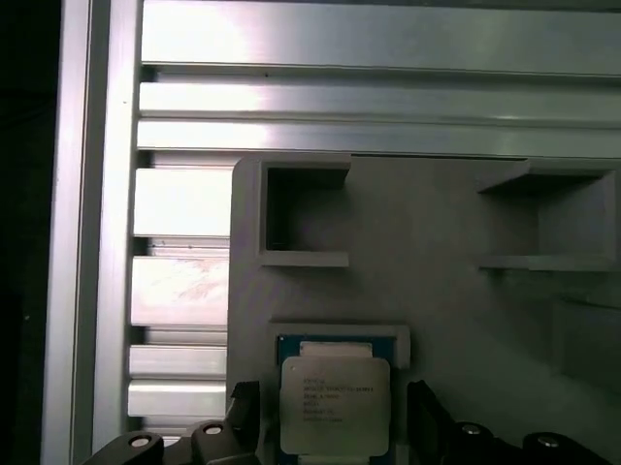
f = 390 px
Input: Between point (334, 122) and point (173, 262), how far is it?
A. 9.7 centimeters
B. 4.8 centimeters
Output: A
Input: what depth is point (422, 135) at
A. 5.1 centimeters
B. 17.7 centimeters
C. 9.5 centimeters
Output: B
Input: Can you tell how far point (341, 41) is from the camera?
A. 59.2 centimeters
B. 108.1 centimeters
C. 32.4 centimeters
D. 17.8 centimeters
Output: D
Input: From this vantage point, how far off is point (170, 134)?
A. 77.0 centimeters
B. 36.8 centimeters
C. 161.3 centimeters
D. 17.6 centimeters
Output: D
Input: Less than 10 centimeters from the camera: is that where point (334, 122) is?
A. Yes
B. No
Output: B
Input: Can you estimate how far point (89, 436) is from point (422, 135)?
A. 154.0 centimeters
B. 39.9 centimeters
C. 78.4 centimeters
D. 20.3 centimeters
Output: D
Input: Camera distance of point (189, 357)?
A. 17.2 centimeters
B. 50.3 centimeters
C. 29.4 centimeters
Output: A
